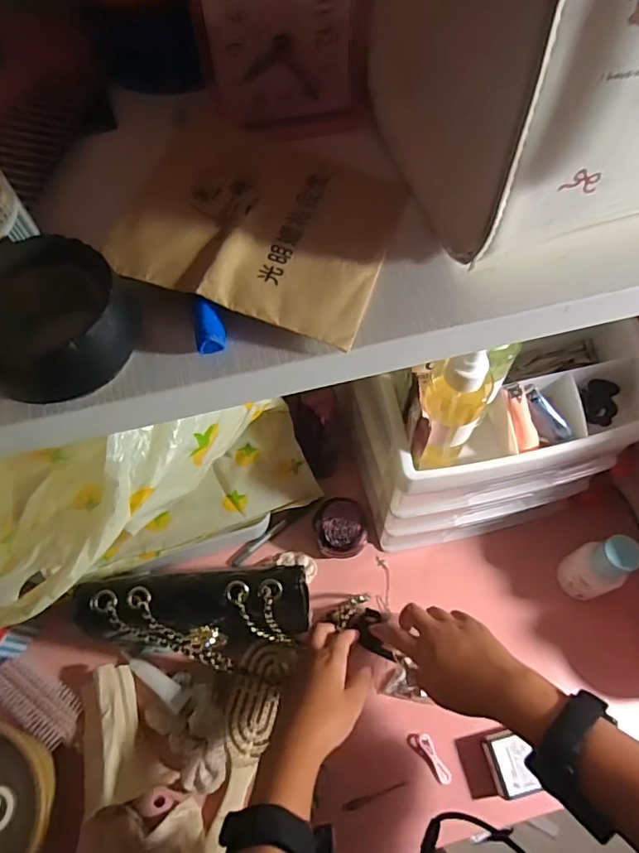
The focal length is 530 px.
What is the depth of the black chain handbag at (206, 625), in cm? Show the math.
Edges: (75, 621), (310, 609)
True size: about 23.4 cm
Size in pixels = sqrt((310 - 75)^2 + (621 - 609)^2) = 235 px
Distance = focal length * true size / size in pixels = 530 * 23.4 / 235 = 52.8 cm
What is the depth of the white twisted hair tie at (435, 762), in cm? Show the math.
Edges: (422, 734), (448, 785)
True size: about 5.8 cm
Size in pixels = sqrt((448 - 422)^2 + (785 - 734)^2) = 57 px
Distance = focal length * true size / size in pixels = 530 * 5.8 / 57 = 53.9 cm
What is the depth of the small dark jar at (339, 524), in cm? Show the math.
Edges: (339, 497), (339, 559)
True size: about 7.1 cm
Size in pixels = 559 - 497 = 62 px
Distance = focal length * true size / size in pixels = 530 * 7.1 / 62 = 60.7 cm
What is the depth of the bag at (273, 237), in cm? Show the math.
Edges: (139, 188), (380, 271)
True size: about 8.8 cm
Size in pixels = sqrt((380 - 139)^2 + (271 - 188)^2) = 255 px
Distance = focal length * true size / size in pixels = 530 * 8.8 / 255 = 18.3 cm
